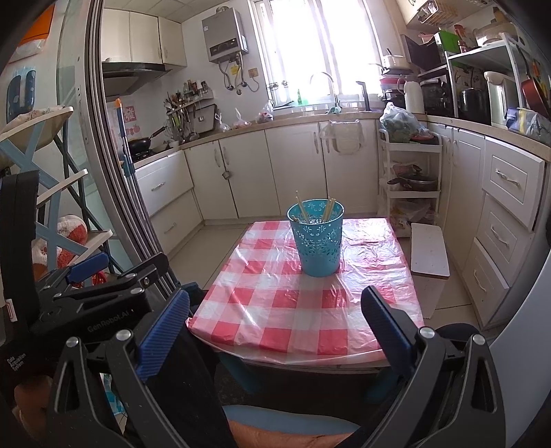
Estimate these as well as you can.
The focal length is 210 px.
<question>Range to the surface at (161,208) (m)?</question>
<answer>roughly 1.365 m</answer>
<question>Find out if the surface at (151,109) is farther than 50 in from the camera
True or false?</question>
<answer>true</answer>
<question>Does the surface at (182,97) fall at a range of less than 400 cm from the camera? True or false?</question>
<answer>true</answer>
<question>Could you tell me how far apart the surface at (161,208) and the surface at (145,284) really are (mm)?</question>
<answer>roughly 1460 mm</answer>
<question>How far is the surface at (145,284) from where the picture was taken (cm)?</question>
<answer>roughly 11.9 cm</answer>
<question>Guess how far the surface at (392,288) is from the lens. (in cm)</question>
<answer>roughly 41.8 cm</answer>
